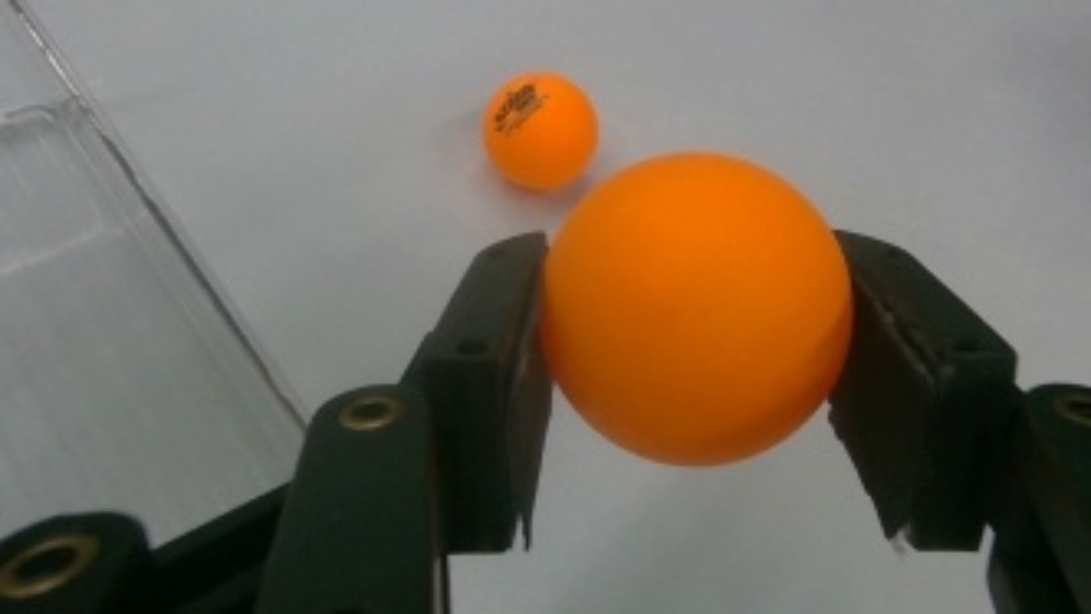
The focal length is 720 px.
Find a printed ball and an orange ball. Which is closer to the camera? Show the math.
Printed ball: at (540, 132), depth ≈ 23.2 cm
Orange ball: at (695, 307), depth ≈ 7.0 cm
Compare the depths: 7.0 < 23.2
Closer to the camera: orange ball
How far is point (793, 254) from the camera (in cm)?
7.4
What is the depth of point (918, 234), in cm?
28.3
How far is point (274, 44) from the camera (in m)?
0.277
